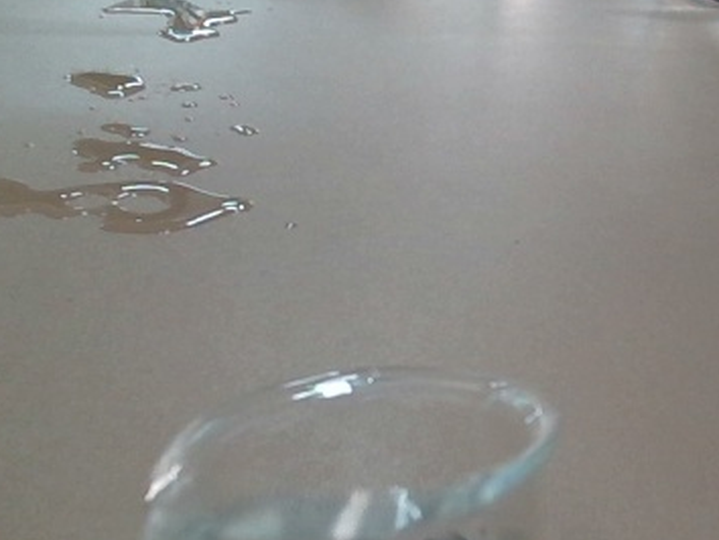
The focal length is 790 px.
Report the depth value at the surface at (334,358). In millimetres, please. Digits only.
235
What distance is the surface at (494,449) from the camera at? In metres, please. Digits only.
0.198
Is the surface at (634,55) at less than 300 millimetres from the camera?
nope
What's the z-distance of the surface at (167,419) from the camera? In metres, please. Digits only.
0.211
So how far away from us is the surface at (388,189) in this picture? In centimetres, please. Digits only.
34.1
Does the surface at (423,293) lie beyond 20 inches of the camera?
nope
